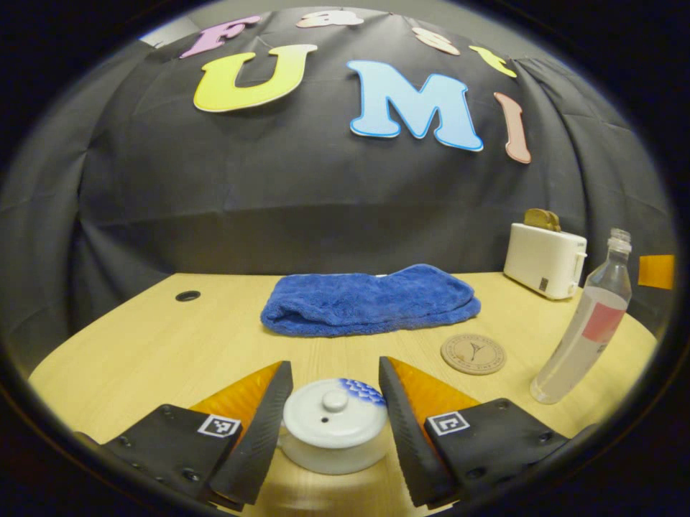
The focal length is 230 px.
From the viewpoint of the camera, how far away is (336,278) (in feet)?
1.462

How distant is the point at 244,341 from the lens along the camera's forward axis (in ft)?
0.936

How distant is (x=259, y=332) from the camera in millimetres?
313

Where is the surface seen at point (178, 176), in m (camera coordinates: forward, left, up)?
(0.428, 0.409, 0.238)

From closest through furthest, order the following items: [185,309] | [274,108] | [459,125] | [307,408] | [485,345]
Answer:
[307,408] < [485,345] < [185,309] < [274,108] < [459,125]

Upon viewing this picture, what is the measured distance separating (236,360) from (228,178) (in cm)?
44.9

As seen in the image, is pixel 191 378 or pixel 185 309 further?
pixel 185 309

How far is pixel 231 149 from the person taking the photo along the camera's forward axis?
443mm

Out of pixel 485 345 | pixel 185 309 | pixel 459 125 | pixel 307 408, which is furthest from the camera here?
pixel 459 125

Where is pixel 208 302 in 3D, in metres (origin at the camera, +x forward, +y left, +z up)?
(0.394, 0.273, -0.100)

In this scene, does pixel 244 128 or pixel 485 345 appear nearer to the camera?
pixel 485 345

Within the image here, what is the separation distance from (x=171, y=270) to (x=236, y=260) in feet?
0.743

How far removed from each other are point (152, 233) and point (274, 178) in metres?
0.386

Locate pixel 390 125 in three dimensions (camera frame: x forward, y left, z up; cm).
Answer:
(47.1, -11.7, 37.2)

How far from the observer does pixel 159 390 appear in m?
0.150

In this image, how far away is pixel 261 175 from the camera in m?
0.477

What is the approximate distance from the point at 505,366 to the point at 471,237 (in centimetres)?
44.0

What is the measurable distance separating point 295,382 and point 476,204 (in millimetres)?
617

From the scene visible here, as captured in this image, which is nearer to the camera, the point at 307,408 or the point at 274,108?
the point at 307,408

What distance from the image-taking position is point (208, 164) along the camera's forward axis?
441 millimetres

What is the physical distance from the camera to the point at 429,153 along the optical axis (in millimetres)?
496

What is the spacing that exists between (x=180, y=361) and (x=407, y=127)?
0.694 meters

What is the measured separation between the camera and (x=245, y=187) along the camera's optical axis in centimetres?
47.8
